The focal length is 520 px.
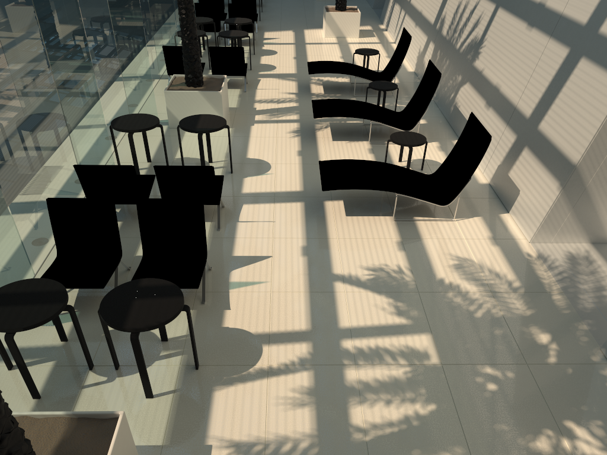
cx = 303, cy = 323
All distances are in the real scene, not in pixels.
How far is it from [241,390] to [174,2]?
12.5 meters

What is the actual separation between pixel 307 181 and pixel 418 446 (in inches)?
192

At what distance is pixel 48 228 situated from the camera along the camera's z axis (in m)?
6.19

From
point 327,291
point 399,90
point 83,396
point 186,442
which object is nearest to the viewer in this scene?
point 186,442

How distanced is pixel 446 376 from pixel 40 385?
367cm

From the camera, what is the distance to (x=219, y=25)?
14.3 meters

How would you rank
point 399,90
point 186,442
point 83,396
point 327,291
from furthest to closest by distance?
point 399,90 > point 327,291 > point 83,396 > point 186,442

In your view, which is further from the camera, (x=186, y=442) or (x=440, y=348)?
(x=440, y=348)

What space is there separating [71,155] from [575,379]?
6.56 metres

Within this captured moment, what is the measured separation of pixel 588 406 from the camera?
4541 millimetres

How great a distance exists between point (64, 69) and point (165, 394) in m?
4.42

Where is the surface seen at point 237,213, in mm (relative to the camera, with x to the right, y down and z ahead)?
(-891, -1498, 7029)

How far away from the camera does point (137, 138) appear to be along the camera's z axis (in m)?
8.97

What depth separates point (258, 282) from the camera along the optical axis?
5.84m

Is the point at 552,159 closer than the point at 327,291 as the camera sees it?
No

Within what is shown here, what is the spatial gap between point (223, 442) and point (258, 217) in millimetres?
3681

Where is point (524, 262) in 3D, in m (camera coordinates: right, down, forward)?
(2.67, -0.74, 6.25)

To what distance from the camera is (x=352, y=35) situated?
1501cm

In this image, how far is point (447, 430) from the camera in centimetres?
431

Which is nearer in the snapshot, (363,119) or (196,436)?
(196,436)

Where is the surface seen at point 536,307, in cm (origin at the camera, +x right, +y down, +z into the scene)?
(252, -17, 559)

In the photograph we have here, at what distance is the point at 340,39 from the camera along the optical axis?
14.8 meters

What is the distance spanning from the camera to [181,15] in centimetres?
857
